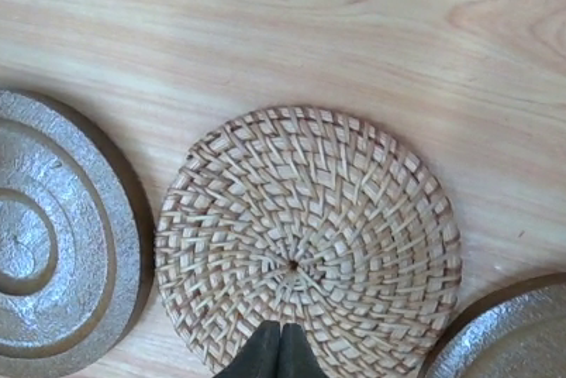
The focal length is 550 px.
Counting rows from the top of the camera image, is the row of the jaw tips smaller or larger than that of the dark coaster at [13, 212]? larger
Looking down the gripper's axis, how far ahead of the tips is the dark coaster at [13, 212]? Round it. 6 centimetres
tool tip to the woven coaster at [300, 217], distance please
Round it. 5 centimetres
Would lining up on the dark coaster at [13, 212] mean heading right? no
